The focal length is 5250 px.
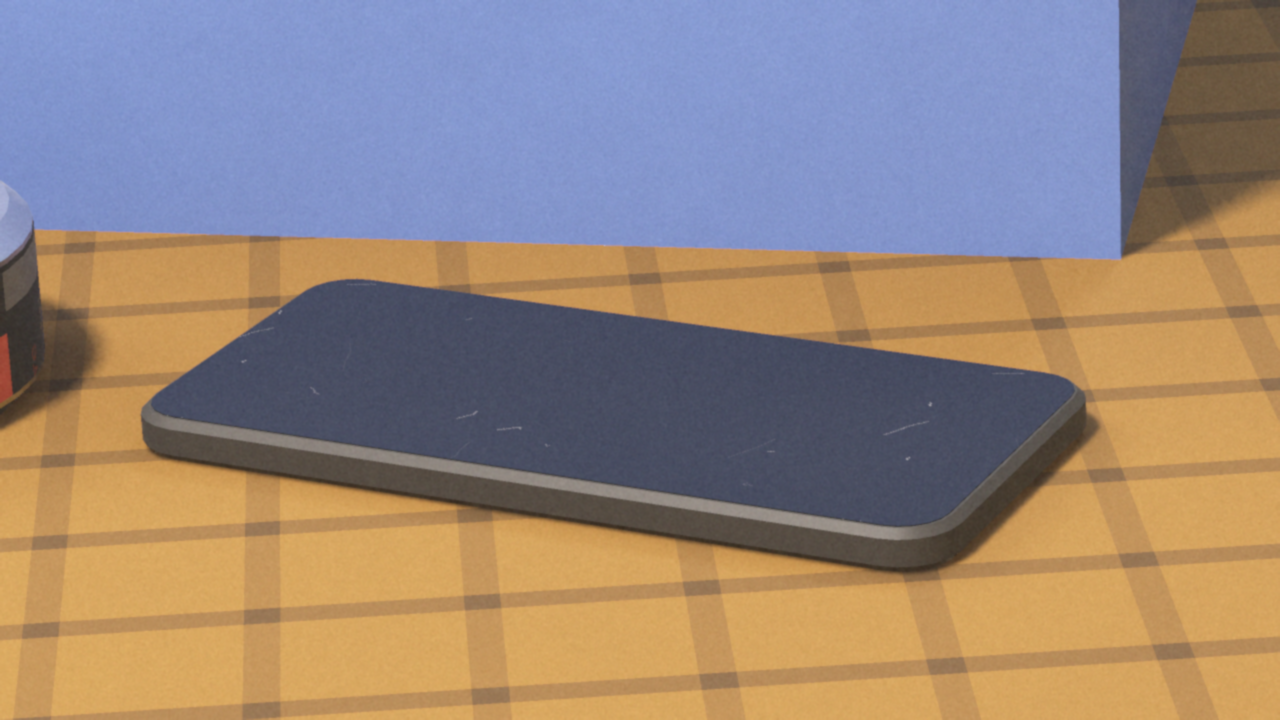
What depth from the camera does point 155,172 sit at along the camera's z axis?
3.428ft

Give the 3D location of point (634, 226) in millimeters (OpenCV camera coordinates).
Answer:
(-1, -26, 1030)

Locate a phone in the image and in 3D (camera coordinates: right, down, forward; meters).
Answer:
(623, 422), at (-0.003, 0.011, 0.925)

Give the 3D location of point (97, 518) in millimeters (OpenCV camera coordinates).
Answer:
(-95, 28, 916)

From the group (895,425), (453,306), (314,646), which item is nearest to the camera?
(314,646)

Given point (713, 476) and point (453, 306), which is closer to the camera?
point (713, 476)

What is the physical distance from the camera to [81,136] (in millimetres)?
1045

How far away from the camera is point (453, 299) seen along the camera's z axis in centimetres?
98.5

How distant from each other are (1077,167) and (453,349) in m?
0.132

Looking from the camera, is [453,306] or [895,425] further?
[453,306]

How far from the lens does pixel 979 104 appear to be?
1007mm

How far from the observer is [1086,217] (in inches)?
39.81

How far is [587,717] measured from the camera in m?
0.833

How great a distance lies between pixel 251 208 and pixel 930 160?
137 mm

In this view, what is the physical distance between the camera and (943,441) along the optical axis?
35.86 inches

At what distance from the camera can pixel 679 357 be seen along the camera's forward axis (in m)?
0.953

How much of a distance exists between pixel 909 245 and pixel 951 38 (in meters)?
0.043

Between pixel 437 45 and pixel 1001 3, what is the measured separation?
0.111 m
